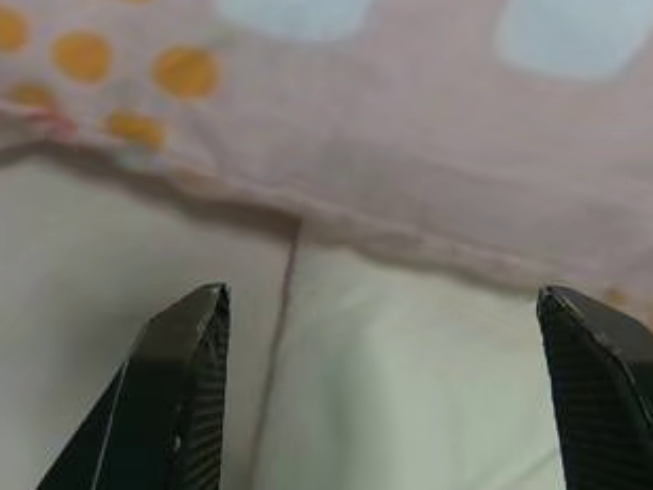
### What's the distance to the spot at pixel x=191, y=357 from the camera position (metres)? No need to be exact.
0.09 meters

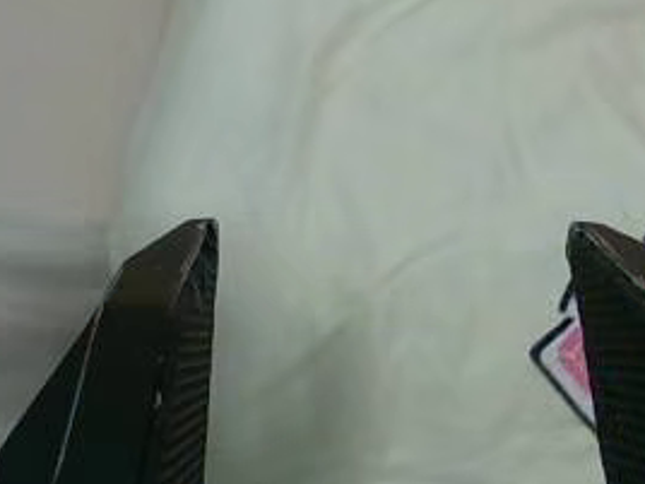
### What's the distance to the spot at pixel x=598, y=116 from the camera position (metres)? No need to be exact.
0.31 meters

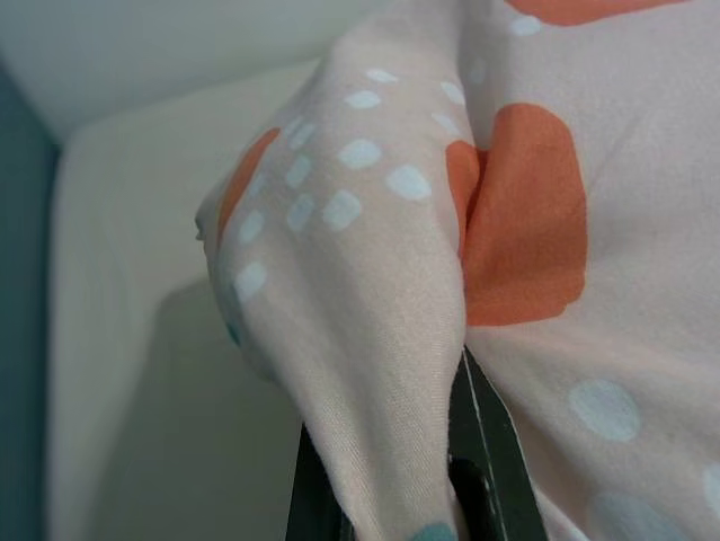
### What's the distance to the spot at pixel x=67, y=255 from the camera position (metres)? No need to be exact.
0.52 meters

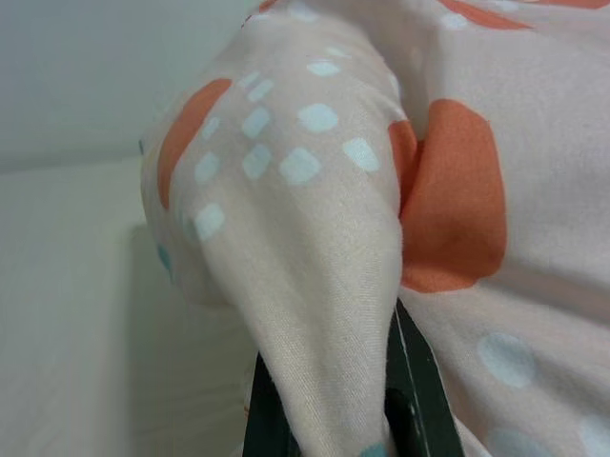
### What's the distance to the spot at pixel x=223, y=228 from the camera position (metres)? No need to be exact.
0.08 meters

